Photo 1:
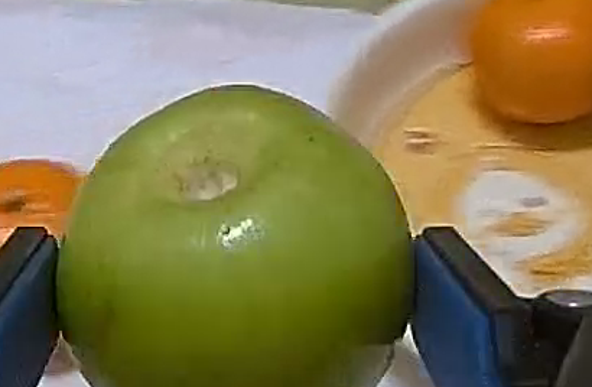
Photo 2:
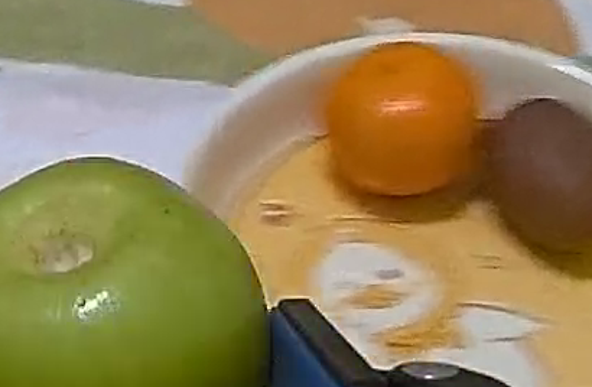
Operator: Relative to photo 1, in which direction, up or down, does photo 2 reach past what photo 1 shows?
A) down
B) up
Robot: B) up
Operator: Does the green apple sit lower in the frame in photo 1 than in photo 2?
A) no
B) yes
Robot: A) no
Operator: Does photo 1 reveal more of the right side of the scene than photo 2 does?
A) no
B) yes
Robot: A) no
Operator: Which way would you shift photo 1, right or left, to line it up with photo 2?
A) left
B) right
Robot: A) left
